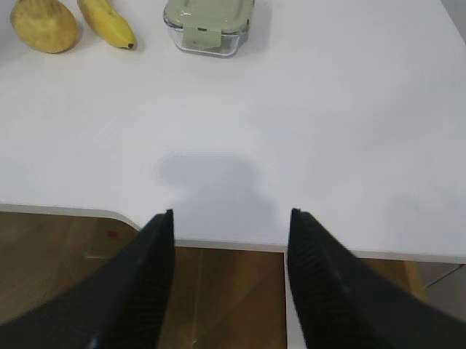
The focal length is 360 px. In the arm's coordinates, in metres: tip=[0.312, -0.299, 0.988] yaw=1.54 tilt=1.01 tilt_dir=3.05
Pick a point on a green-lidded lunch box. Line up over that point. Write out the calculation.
Green-lidded lunch box: pixel (207, 26)
Spot straight below the gripper: (206, 326)
Gap right in the picture ≈ -0.007 m
Gap up in the picture ≈ 0.313 m
Picture right, in the arm's axes = (cos(yaw), sin(yaw)) = (cos(1.54), sin(1.54)) = (0.031, 1.000)
Picture up, in the arm's axes = (-sin(yaw), cos(yaw)) = (-1.000, 0.031)
Move = gap right * picture right + gap up * picture up = -0.007 * (0.031, 1.000) + 0.313 * (-1.000, 0.031) = (-0.313, 0.003) m
Goal = tip + move = (0.312, -0.299) + (-0.313, 0.003) = (-0.001, -0.296) m
Distance to move = sqrt((-0.313)^2 + 0.003^2) = 0.313 m
Lined up before moving (within 0.02 m)? 0.313 >= 0.02, so no
